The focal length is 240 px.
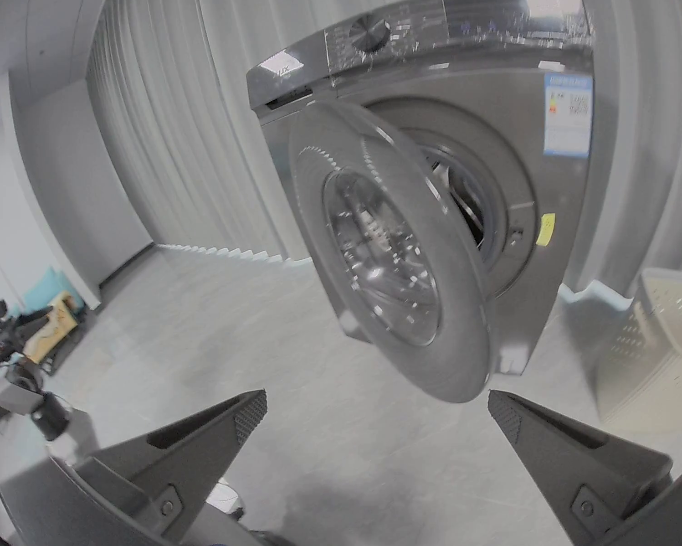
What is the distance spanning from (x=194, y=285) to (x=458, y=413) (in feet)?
5.903

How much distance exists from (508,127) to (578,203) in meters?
0.154

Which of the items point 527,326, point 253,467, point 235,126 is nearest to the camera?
point 527,326

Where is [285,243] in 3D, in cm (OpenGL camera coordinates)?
(-31.7, 16.9, -134.2)

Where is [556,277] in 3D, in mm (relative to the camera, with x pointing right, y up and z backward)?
(376, -8, -315)

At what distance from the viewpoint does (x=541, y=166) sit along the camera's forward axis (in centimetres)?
24.2

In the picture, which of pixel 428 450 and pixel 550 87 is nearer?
pixel 550 87

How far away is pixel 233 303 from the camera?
4.200 feet

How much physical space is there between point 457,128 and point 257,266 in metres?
1.474

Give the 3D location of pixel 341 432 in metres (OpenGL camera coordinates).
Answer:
(-0.007, -0.442, -0.587)

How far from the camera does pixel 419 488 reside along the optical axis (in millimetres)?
412

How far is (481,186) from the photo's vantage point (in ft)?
1.037

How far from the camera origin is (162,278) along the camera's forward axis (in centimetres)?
201.3

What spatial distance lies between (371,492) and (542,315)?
1.844ft

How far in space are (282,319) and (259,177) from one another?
70.6 centimetres

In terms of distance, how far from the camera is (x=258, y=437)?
636 mm

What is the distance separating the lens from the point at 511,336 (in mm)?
445

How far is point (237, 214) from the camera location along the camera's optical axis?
1.473 m

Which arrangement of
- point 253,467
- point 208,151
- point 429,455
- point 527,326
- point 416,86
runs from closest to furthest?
point 416,86
point 527,326
point 429,455
point 253,467
point 208,151

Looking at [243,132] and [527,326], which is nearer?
[527,326]

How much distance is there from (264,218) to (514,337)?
1.320 metres

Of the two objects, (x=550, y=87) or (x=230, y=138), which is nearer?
(x=550, y=87)

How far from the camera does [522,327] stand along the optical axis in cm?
41.5
